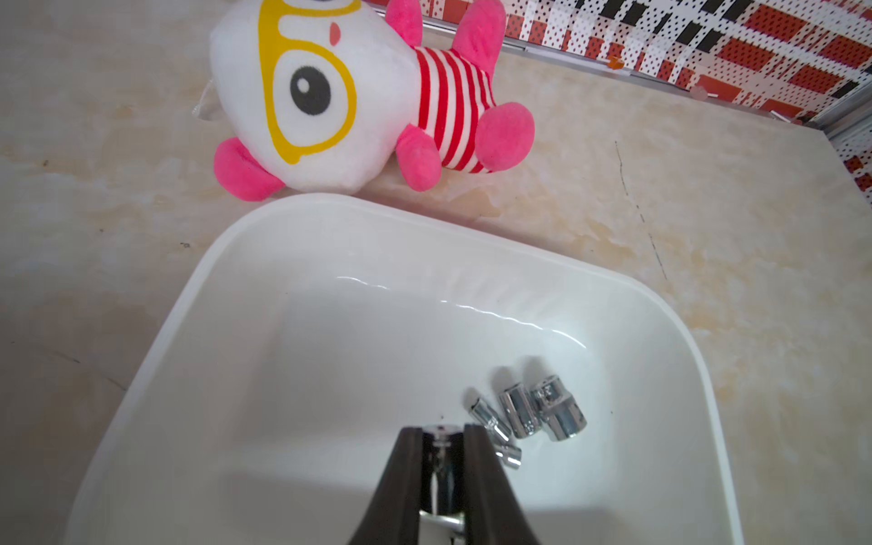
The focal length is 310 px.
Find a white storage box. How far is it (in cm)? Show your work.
Location: (330, 202)
Edge pixels: (139, 369), (706, 369)
Size in the image = 706 − 139 = 567 px
Physical size ≈ 24.9 cm
Depth = focal length × physical size ÷ size in the image = 310 × 24.9 ÷ 567 = 13.6 cm
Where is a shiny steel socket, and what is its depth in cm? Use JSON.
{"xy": [440, 467], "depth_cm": 7.9}
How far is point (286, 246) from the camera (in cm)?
16.3
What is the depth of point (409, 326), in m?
0.196
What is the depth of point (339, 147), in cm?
17.8
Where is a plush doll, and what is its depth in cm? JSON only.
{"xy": [358, 94], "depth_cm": 17.2}
